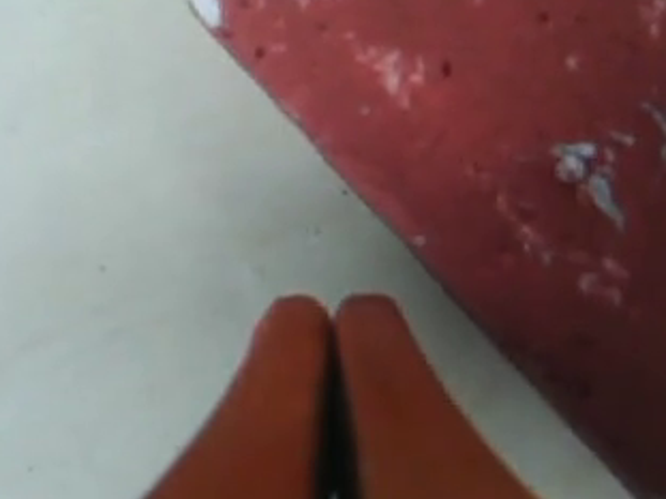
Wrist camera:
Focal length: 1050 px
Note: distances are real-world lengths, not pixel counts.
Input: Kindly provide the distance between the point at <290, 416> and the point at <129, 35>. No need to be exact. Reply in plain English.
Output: 7 cm
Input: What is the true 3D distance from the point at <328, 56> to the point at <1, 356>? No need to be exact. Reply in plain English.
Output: My estimate is 7 cm.
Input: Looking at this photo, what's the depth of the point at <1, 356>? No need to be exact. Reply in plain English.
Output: 15 cm or so.
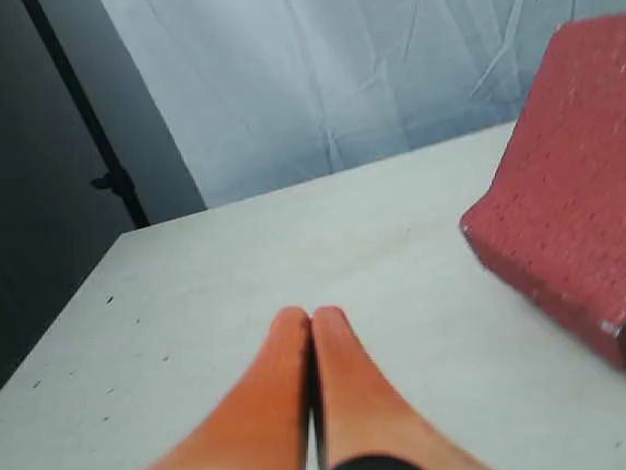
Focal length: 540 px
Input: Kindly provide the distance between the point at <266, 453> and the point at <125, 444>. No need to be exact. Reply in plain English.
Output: 38 cm
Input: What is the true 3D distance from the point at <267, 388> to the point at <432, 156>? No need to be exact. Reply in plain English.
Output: My estimate is 59 cm.
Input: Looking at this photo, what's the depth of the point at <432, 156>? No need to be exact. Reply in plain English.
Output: 64 cm or so.
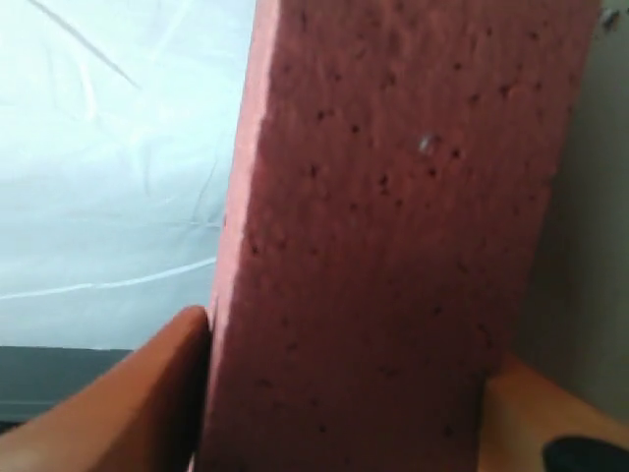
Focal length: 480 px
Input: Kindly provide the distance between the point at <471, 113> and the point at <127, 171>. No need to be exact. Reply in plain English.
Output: 27 cm
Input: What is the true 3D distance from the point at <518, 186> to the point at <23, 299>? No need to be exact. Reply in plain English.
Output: My estimate is 39 cm.
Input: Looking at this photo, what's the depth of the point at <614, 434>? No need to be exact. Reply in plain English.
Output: 7 cm or so.
